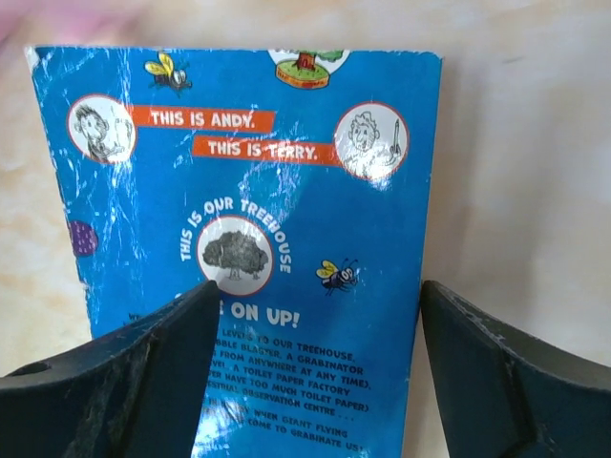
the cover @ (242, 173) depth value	13.6 centimeters.
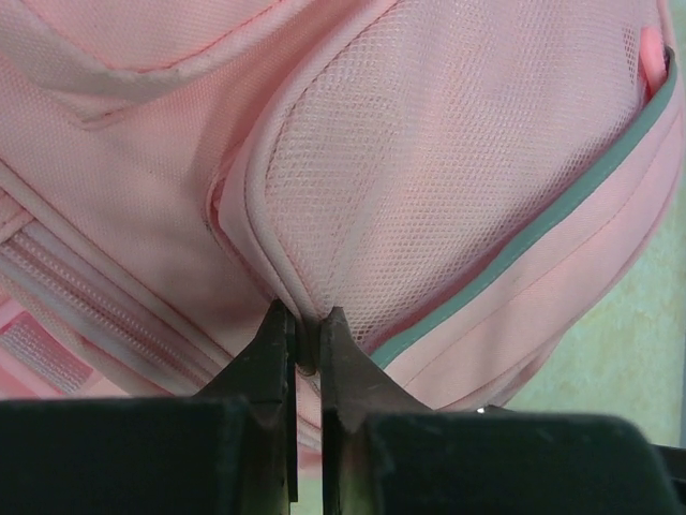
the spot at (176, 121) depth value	11.6 centimeters.
